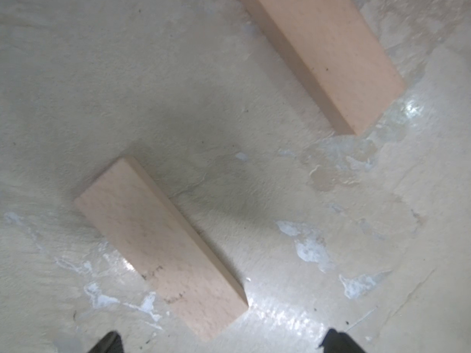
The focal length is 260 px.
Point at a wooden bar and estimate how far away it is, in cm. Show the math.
Pixel: (125, 205)
Edge pixels: (100, 176), (229, 323)
Size in pixels = √((229 - 100)² + (323 - 176)²) = 196 px
Physical size ≈ 8.8 cm
Depth = focal length · physical size / size in pixels = 260 · 8.8 / 196 = 11.7 cm
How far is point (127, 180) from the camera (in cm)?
11.0
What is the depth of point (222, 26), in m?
0.114
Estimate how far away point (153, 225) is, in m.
0.115
